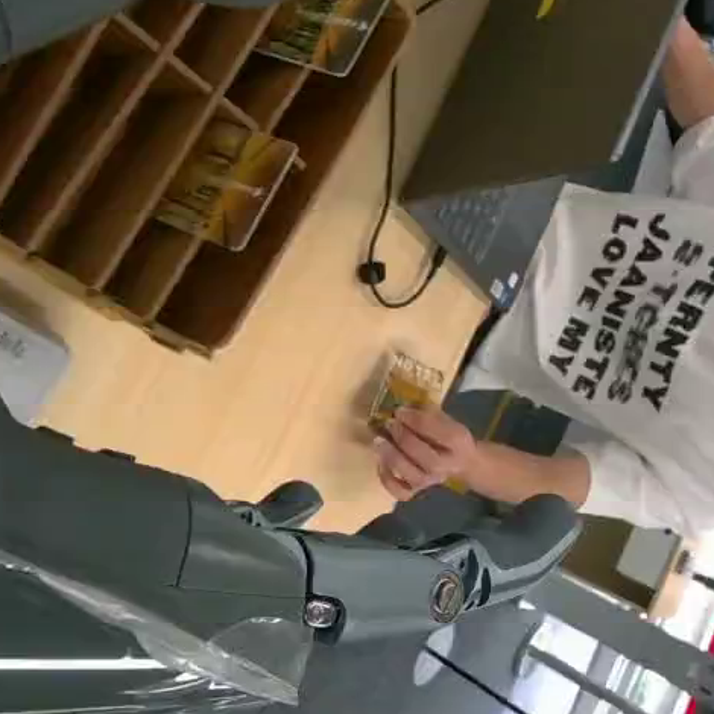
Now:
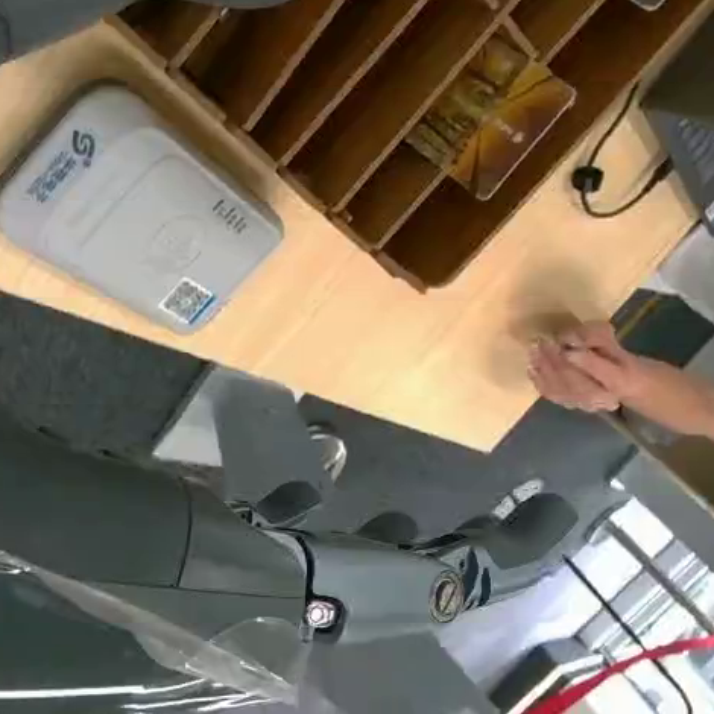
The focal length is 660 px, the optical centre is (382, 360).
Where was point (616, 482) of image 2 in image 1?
[524, 604]
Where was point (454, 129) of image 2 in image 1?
[200, 199]
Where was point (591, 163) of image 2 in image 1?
[371, 257]
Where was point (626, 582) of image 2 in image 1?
[571, 708]
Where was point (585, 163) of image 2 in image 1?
[366, 258]
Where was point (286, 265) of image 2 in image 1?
[85, 393]
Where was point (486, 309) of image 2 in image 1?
[315, 414]
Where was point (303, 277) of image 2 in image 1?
[107, 404]
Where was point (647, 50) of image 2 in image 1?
[354, 112]
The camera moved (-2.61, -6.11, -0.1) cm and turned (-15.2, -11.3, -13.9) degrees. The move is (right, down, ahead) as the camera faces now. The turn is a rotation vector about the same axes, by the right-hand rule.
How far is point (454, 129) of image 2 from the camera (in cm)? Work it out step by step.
Match in image 1: (200, 199)
Lens distortion: small
With the camera's turn undone = (200, 199) rotated by (15.2, 11.3, 13.9) degrees = (391, -23)
Parallax in y = -23 - 129 = -152 px
Pixels from centre = -23 - 360 = -383 px
Depth = (focal length * move down - pixels from centre * move ahead) / parallax = (660 * (-6.11) - (-383) * (-0.1)) / (-152) = (-4032.6 - 38.3) / (-152) = -4070.9 / (-152) = 26.8 cm
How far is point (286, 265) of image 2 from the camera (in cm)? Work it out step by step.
Match in image 1: (85, 393)
Lens distortion: small
With the camera's turn undone = (85, 393) rotated by (15.2, 11.3, 13.9) degrees = (244, 165)
Parallax in y = 165 - 265 = -100 px
Pixels from centre = 165 - 360 = -195 px
Depth = (focal length * move down - pixels from centre * move ahead) / parallax = (660 * (-6.11) - (-195) * (-0.1)) / (-100) = (-4032.6 - 19.5) / (-100) = -4052.1 / (-100) = 40.5 cm
